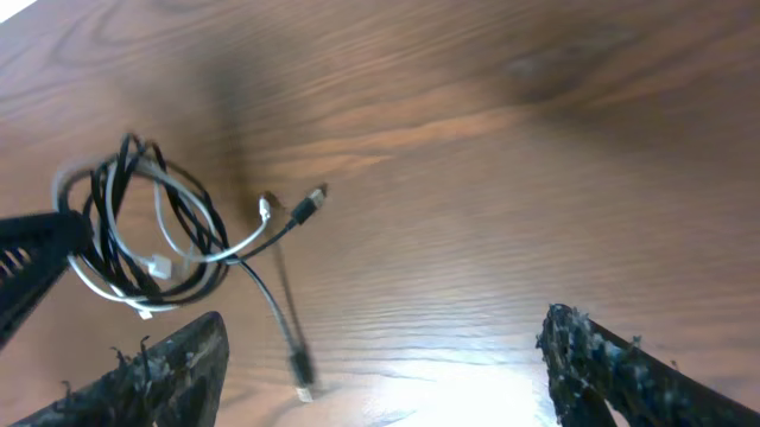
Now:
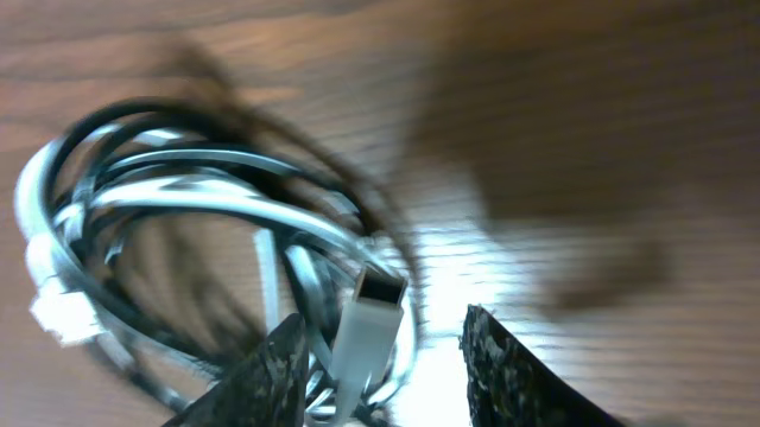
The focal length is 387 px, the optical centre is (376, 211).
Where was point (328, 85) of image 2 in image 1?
[410, 153]
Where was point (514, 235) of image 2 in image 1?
[487, 205]
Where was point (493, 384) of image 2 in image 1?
on the gripper
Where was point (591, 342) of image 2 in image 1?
[527, 251]
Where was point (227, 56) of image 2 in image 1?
[369, 145]
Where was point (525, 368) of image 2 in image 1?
on the gripper
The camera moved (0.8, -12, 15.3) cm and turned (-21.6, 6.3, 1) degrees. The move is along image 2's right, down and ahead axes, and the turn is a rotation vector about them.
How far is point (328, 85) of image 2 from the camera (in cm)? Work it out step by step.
Same point in image 1: (410, 153)
Lens distortion: small
Corrected for the turn = (410, 153) rotated by (21.6, -6.3, -1) degrees = (366, -13)
Disparity in y = -13 − 85 = -98 px
Pixels from centre = -13 − 211 = -224 px
Depth = (focal length × move down − pixels from centre × move ahead) / disparity = (387 × (-12) − (-224) × 15.3) / (-98) = (-4644 − (-3427.2)) / (-98) = -1216.8 / (-98) = 12.4 cm
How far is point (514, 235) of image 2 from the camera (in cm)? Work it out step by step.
Same point in image 1: (487, 205)
Lens distortion: small
Corrected for the turn = (487, 205) rotated by (21.6, -6.3, -1) degrees = (447, 51)
Disparity in y = 51 − 235 = -184 px
Pixels from centre = 51 − 211 = -160 px
Depth = (focal length × move down − pixels from centre × move ahead) / disparity = (387 × (-12) − (-160) × 15.3) / (-184) = (-4644 − (-2448)) / (-184) = -2196 / (-184) = 11.9 cm
